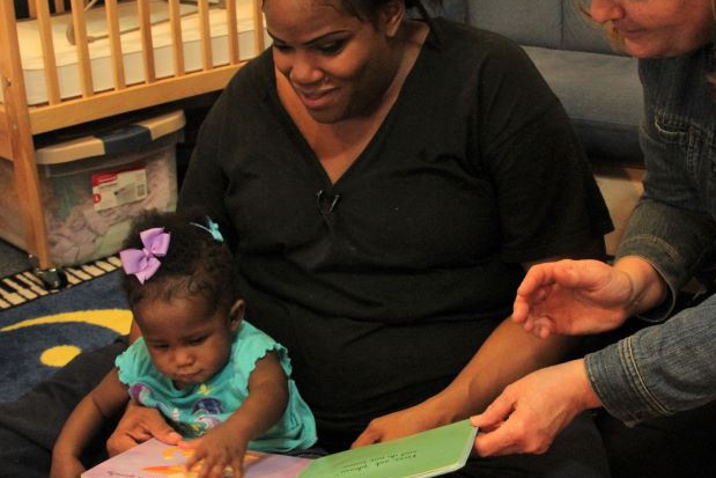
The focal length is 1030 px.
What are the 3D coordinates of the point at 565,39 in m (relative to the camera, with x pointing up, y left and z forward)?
(0.46, -0.48, 2.38)

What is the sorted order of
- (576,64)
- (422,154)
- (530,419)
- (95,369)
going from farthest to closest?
(576,64), (95,369), (422,154), (530,419)

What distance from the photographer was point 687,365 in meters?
1.09

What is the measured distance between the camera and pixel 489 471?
4.28 ft

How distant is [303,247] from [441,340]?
221 mm

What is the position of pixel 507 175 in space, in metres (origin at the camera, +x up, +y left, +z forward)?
(0.08, -0.19, 1.29)

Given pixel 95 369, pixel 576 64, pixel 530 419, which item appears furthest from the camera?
pixel 576 64

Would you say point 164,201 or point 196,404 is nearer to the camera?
point 196,404

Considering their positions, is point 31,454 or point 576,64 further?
point 576,64

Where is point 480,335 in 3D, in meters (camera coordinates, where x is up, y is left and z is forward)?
(-0.13, -0.16, 1.36)

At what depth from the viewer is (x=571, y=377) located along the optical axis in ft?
3.75

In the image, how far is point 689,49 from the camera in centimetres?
108

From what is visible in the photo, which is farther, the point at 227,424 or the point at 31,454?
the point at 31,454

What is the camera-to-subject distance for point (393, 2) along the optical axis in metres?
1.28

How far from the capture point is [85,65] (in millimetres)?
2296

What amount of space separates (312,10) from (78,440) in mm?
680

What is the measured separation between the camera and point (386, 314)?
4.42 feet

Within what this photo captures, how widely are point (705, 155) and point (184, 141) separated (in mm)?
1880

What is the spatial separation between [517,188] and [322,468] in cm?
42

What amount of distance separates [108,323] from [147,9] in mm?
738

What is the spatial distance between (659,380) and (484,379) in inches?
10.0

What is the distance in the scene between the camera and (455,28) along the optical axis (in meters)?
1.36

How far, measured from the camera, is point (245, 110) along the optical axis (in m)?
1.39
